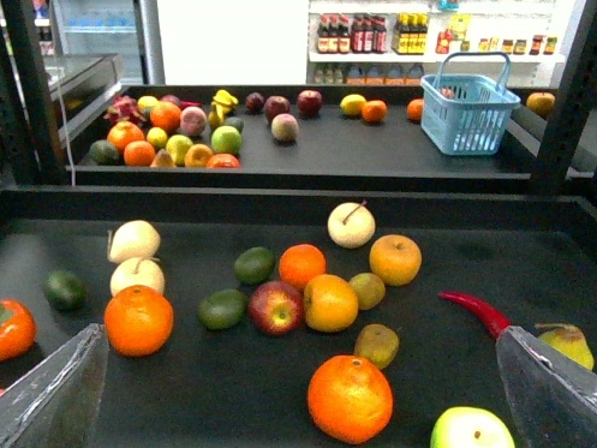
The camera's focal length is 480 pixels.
> Would pushing the lemon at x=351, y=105 to the left, as seen from the camera, move it toward the green fruit at x=224, y=309?
yes
> Suppose the lemon and the green fruit at x=224, y=309 were aligned directly in front of the lens, one behind the other. Which would be hidden, the lemon or the green fruit at x=224, y=309?
the lemon
> Moving a pointer rightward across the image, is the lemon reached after the green fruit at x=224, y=309?
yes
> If the two were slid sideways, each keeping its distance from the camera, until they overlapped in the picture, which of the green fruit at x=224, y=309 or the lemon would be on top?
the green fruit
